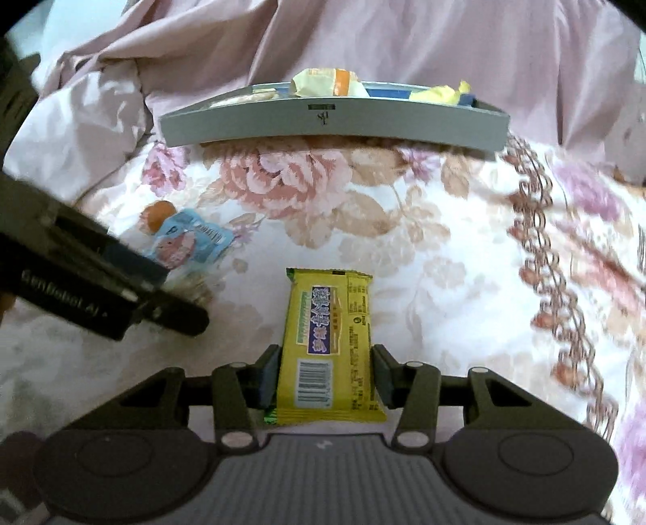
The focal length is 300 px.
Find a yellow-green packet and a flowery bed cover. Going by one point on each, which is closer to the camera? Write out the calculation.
Yellow-green packet: pixel (326, 370), depth ≈ 12.8 cm
Flowery bed cover: pixel (510, 261), depth ≈ 21.8 cm
Comparison: 12.8 < 21.8
Closer to the camera: yellow-green packet
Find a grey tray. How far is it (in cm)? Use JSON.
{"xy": [481, 126], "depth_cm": 20.7}
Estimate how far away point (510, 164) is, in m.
0.23
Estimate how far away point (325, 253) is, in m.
0.24
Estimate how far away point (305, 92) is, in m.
0.23
